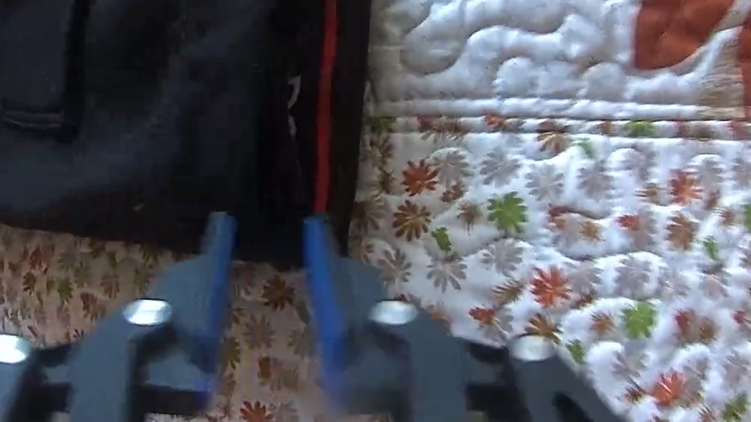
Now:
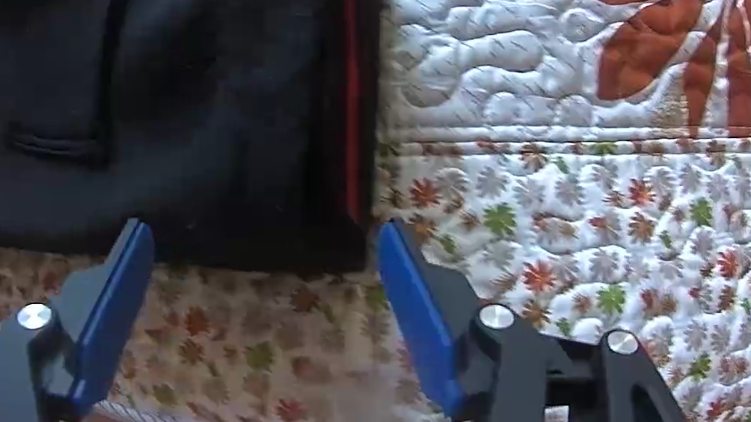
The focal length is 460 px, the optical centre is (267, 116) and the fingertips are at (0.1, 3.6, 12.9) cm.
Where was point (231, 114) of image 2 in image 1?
[184, 85]
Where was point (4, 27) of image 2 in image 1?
[1, 2]
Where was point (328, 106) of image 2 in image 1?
[291, 75]
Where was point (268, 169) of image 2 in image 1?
[216, 145]
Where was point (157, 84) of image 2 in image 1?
[121, 54]
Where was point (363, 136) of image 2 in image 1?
[340, 109]
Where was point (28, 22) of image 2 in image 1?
out of view
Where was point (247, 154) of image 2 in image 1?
[197, 129]
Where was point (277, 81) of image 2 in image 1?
[227, 48]
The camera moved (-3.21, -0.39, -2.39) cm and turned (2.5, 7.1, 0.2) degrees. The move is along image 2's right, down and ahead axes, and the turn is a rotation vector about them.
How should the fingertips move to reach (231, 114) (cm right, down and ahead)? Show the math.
In image 1: (184, 85)
Lens distortion: small
With the camera's turn undone = (184, 85) rotated by (-2.5, -7.1, -0.2) degrees = (124, 105)
Shift in x = 124 - 231 = -107 px
Pixels from centre = 124 - 267 = -143 px
Depth = (focal length × move right - pixels from centre × move ahead) / shift = (460 × (-3.21) - (-143) × (-2.39)) / (-107) = (-1476.6 - 341.77) / (-107) = -1818.37 / (-107) = 17.0 cm
Right of the camera = (x - centre x) × depth / focal length = (231 - 267) × 17.0 / 460 = -1.3 cm
Down from the camera = (y - centre y) × depth / focal length = (114 - 116) × 17.0 / 460 = -0.1 cm
From the fingertips = (right, down, depth) - fingertips = (-1.3, -0.1, 17.0) - (0.1, 3.6, 12.9) = (-1.4, -3.7, 4.1) cm
Would closing now pinch that exact spot? no
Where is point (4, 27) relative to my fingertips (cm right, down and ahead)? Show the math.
In image 1: (1, 2)
Lens distortion: too large to triangulate
Estimated depth ≈ 25.6 cm
Right of the camera ≈ -16.8 cm
Down from the camera ≈ -5.7 cm
From the fingertips = (right, down, depth) - fingertips = (-16.8, -5.7, 25.6) - (0.1, 3.6, 12.9) = (-16.9, -9.3, 12.7) cm
Would closing now pinch that exact spot? no
